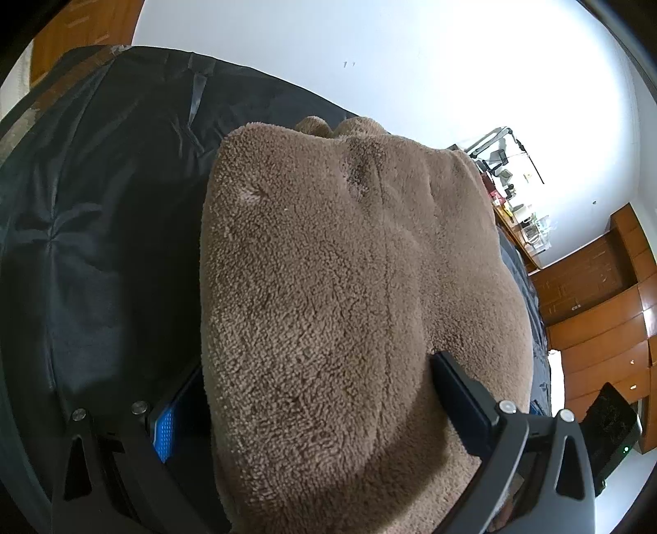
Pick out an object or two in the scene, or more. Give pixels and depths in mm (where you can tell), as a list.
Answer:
- black sheet (102, 246)
- cluttered shelf (513, 185): 1708 mm
- thick brown fleece garment (349, 287): 92 mm

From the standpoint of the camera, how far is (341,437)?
71 mm

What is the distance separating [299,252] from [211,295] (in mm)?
34

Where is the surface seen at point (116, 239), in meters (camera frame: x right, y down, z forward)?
(-0.124, -0.024, 0.111)

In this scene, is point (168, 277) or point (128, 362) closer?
point (128, 362)

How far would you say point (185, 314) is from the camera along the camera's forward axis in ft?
0.41

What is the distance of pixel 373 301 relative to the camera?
94 millimetres

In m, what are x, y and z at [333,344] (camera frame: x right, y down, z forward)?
(0.003, 0.022, 0.082)

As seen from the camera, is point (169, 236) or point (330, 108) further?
point (330, 108)

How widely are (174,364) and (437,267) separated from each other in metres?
0.15

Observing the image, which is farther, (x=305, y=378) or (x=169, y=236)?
(x=169, y=236)

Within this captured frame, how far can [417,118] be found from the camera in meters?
1.34

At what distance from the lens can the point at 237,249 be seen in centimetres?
8.2

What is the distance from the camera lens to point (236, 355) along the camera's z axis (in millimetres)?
73

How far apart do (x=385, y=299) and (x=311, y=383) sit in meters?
0.04

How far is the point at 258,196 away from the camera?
0.291 ft

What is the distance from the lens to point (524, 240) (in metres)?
1.87

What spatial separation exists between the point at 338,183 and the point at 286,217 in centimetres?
3.3
